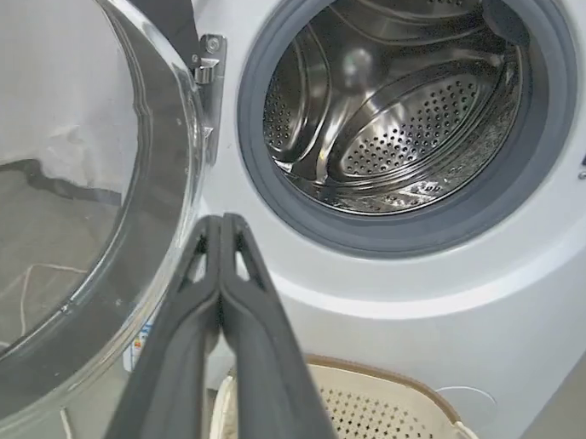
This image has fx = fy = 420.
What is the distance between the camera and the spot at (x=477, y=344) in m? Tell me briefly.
0.568 m, roughly.
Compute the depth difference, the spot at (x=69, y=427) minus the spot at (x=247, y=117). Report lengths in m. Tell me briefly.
0.124 m farther.
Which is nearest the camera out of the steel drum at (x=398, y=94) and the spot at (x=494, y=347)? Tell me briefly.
The closer one is the spot at (x=494, y=347).
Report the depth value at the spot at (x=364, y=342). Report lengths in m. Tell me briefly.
Estimated at 0.577 m.
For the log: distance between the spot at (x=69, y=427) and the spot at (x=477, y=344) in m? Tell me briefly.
Looks like 0.577 m.
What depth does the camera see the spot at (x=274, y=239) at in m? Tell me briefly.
Approximately 0.526 m.
